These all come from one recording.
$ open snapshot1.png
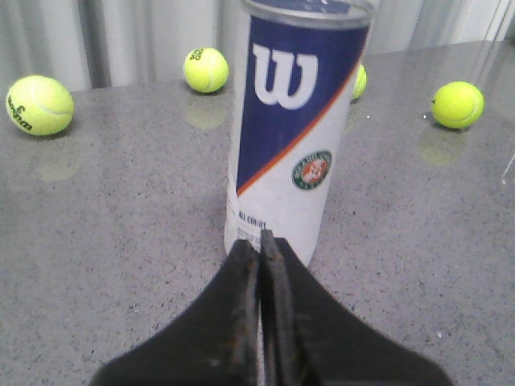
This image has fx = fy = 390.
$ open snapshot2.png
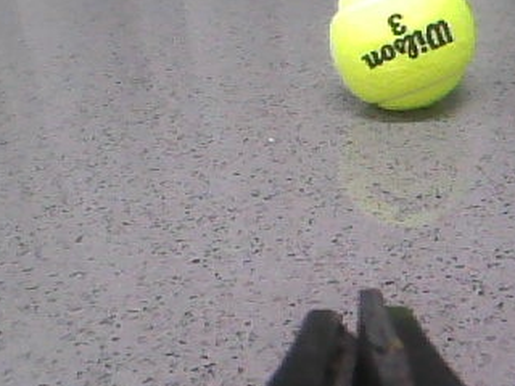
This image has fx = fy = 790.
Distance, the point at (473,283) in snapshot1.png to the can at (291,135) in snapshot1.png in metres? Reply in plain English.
That's roughly 0.218 m.
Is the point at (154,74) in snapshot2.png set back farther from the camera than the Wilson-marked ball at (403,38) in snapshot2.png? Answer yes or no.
yes
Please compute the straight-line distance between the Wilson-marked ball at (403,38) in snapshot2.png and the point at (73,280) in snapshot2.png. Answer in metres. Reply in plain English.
Around 0.169 m.
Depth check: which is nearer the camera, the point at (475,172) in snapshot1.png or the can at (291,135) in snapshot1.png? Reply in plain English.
I'd say the can at (291,135) in snapshot1.png.
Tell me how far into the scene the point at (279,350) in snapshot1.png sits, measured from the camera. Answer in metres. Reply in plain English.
Approximately 0.081 m.
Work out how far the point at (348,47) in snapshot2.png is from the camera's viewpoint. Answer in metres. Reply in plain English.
Its depth is about 0.349 m.
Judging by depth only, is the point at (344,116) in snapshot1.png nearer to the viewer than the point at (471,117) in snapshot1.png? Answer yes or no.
yes
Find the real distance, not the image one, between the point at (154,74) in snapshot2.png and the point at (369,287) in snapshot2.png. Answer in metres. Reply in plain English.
0.243 m or so.
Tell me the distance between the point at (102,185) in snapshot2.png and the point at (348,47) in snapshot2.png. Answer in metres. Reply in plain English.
About 0.121 m.
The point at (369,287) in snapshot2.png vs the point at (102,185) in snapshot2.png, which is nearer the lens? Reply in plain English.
That would be the point at (369,287) in snapshot2.png.
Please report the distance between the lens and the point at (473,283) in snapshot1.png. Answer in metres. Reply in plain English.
That's 0.324 m.
